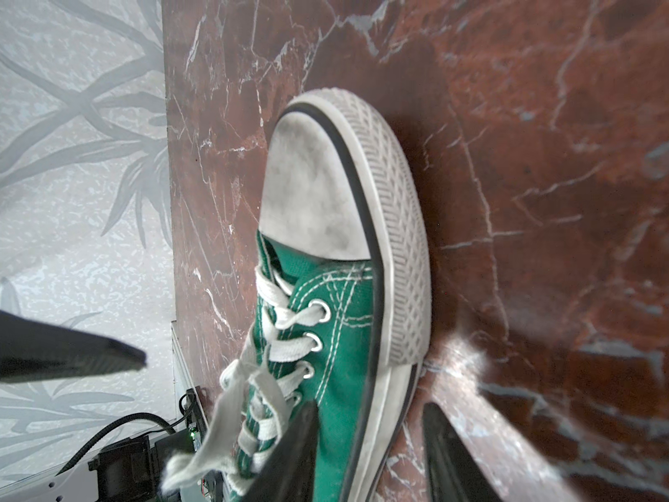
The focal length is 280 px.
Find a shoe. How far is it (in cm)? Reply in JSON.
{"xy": [338, 335], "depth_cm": 10.8}
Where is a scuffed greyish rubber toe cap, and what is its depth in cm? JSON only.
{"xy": [307, 210], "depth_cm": 10.1}
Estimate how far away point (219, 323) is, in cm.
36.0
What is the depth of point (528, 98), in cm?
8.2
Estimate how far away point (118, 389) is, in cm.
67.0
